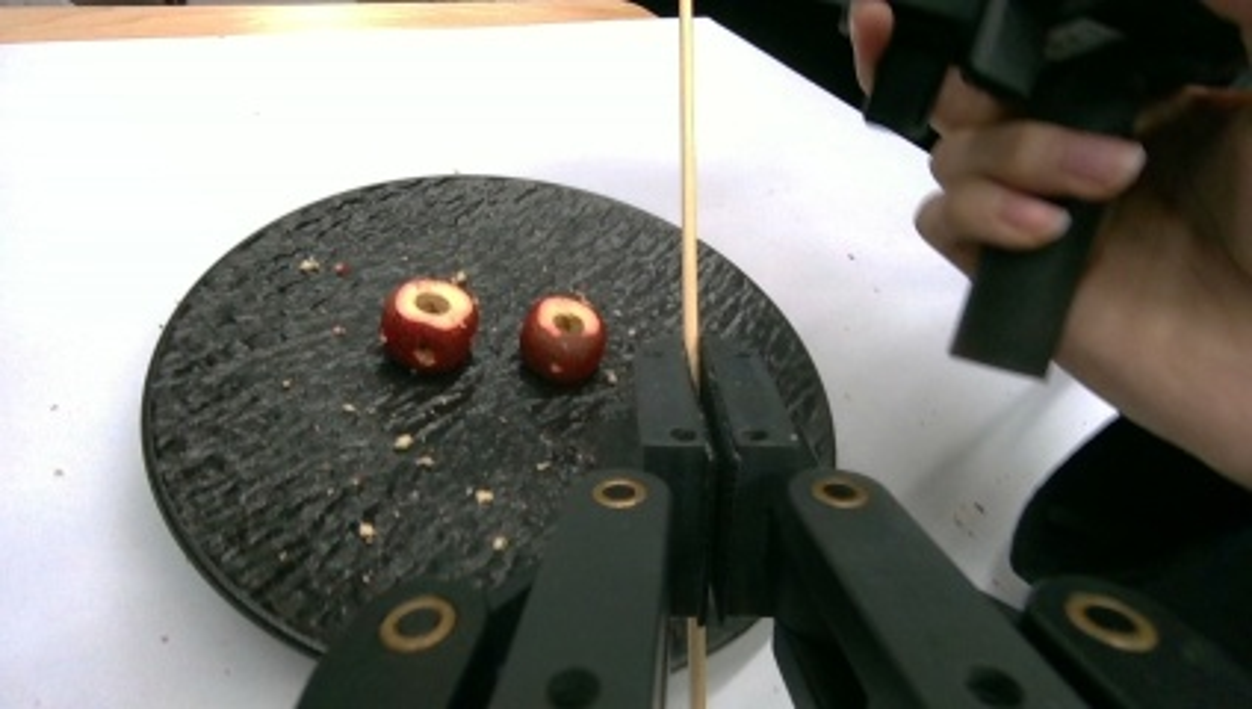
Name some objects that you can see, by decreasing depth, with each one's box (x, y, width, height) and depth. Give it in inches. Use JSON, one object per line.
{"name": "red cored fruit", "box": [520, 295, 88, 89], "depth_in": 8.3}
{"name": "red cored fruit", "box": [381, 278, 97, 94], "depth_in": 7.8}
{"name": "black round plate", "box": [142, 177, 694, 476], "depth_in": 6.7}

